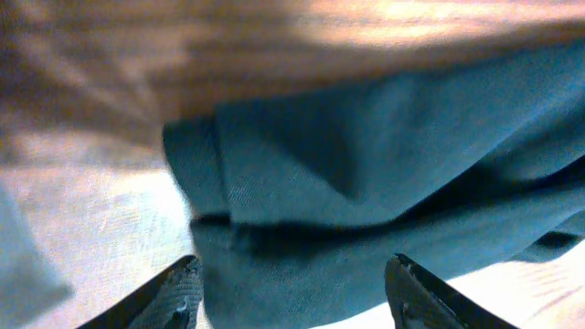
Give me the fingertip distance to the fabric at column 421, row 164. Tell me briefly. Answer: About 0.09 m straight-line.
